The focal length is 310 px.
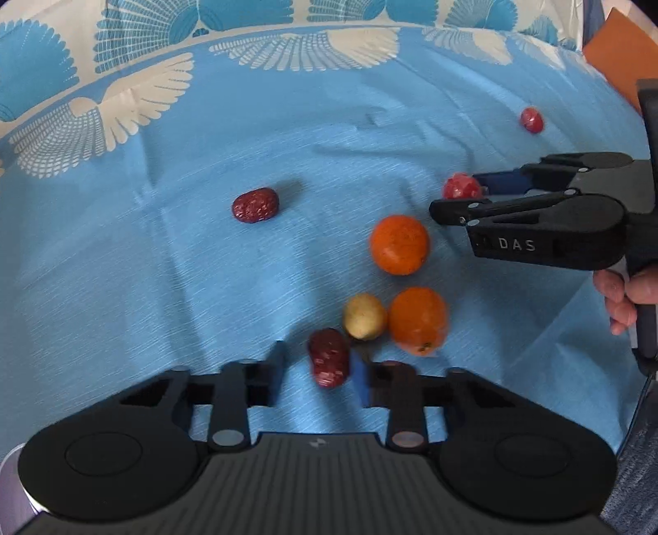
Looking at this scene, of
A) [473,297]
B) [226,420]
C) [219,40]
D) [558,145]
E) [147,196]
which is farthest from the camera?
[219,40]

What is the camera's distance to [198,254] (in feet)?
0.615

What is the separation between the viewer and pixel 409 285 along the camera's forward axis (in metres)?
0.184

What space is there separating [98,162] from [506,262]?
14.08 inches

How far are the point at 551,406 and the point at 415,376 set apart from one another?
149mm

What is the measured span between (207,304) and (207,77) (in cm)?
26.4

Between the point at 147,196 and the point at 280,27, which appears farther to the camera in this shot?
the point at 280,27

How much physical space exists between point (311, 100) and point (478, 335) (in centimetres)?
24.6

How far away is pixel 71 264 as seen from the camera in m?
0.177

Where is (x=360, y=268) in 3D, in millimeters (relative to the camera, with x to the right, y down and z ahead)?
(24, -4, 188)

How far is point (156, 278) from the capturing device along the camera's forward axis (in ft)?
0.587

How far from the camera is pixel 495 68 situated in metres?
0.344

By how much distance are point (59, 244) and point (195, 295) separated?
0.469ft

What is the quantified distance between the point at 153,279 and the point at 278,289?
84 millimetres

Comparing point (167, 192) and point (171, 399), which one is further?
point (167, 192)

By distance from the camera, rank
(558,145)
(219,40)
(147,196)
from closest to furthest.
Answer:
(147,196) < (558,145) < (219,40)

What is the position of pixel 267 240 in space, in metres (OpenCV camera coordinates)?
(-0.034, -0.023, 0.194)

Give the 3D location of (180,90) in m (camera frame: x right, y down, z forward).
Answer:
(-0.152, -0.201, 0.264)

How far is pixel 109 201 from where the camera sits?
0.201 metres

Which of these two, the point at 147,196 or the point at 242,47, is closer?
the point at 147,196

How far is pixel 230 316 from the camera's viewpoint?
0.172m

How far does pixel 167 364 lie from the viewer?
157 millimetres

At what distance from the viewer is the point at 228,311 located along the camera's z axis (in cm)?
17.3
